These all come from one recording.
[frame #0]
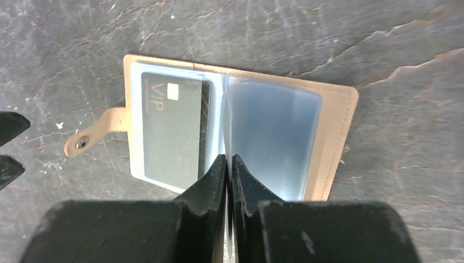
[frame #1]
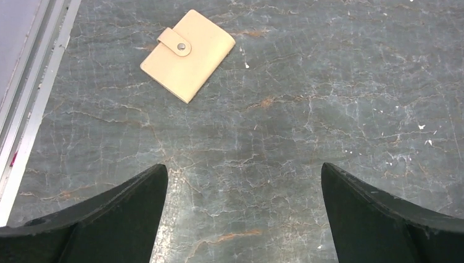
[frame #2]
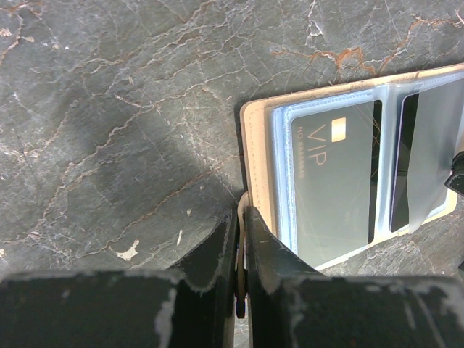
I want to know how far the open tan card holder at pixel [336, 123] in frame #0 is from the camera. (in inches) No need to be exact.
In camera coordinates, the open tan card holder at pixel [336, 123] in frame #0 has a depth of 5 inches.
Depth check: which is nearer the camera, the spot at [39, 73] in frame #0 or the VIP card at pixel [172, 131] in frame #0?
Between the spot at [39, 73] in frame #0 and the VIP card at pixel [172, 131] in frame #0, the lens is nearest to the VIP card at pixel [172, 131] in frame #0.
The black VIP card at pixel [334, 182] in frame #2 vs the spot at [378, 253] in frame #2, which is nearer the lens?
Of the black VIP card at pixel [334, 182] in frame #2 and the spot at [378, 253] in frame #2, the one in front from the camera's view is the black VIP card at pixel [334, 182] in frame #2.
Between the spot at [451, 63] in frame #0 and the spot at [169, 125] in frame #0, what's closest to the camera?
Of the two, the spot at [451, 63] in frame #0 and the spot at [169, 125] in frame #0, the one nearest the camera is the spot at [451, 63] in frame #0.
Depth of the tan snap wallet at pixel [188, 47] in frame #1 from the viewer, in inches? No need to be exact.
The camera sees the tan snap wallet at pixel [188, 47] in frame #1 at a depth of 13 inches.
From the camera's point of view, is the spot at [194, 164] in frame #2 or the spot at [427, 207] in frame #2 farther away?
Between the spot at [194, 164] in frame #2 and the spot at [427, 207] in frame #2, the one that lies farther from the camera is the spot at [427, 207] in frame #2.
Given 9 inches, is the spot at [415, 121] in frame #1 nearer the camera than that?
Nope
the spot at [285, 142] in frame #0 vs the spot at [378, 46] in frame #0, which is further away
Comparing the spot at [378, 46] in frame #0 and the spot at [285, 142] in frame #0, the more distant object is the spot at [285, 142] in frame #0.
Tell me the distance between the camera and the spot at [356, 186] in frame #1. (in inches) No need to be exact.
Looking through the camera, the spot at [356, 186] in frame #1 is about 4 inches away.
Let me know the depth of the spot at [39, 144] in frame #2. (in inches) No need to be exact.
The camera depth at the spot at [39, 144] in frame #2 is 4 inches.
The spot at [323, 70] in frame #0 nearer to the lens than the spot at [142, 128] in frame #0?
Yep
